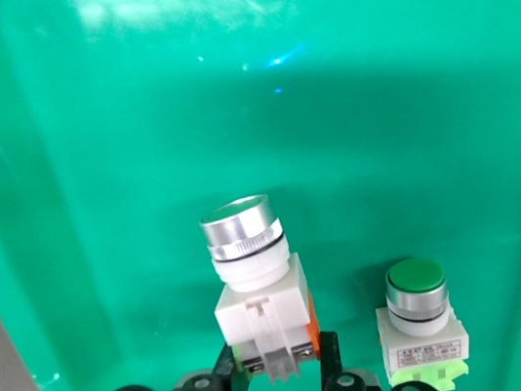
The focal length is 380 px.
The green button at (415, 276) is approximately 24 millimeters in width.
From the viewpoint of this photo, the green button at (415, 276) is 169 millimeters away.
